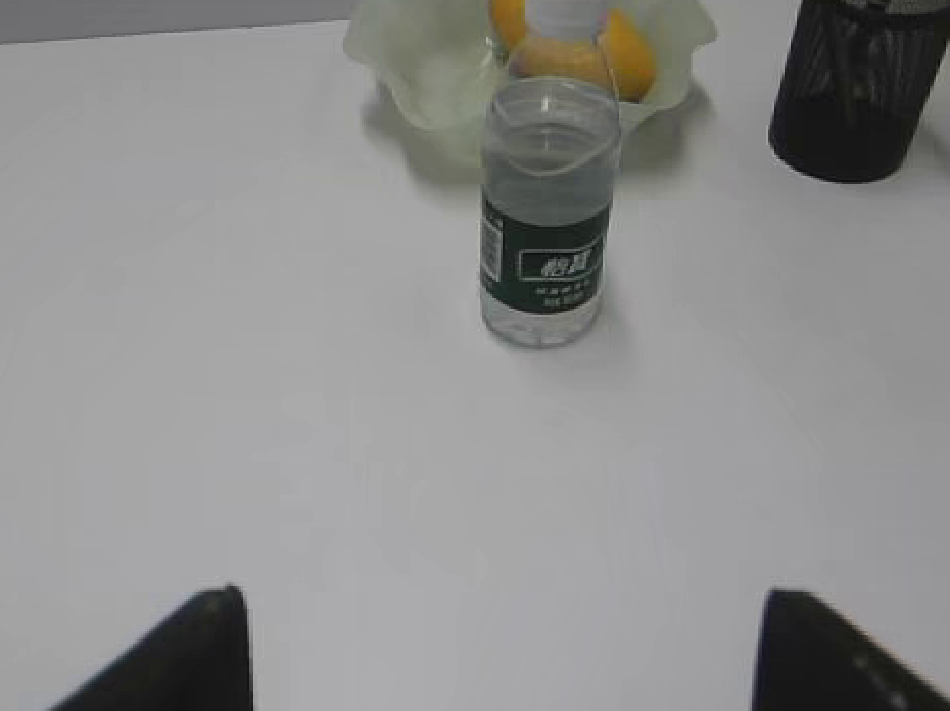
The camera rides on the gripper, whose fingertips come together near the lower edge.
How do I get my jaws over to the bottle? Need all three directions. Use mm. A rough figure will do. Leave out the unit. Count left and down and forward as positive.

(-25, -23, 312)

